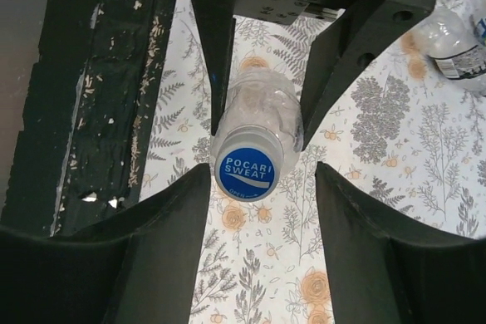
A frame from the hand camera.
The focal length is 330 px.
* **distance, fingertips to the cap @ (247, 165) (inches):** 0.4
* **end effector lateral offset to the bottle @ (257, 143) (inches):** left 0.1
